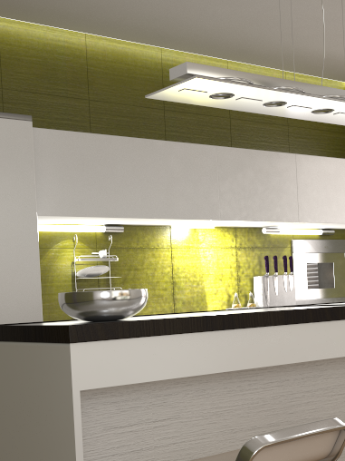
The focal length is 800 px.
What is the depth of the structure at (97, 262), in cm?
445.9
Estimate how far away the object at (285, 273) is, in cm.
523.1
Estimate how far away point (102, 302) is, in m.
2.769
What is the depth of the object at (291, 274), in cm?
526.2
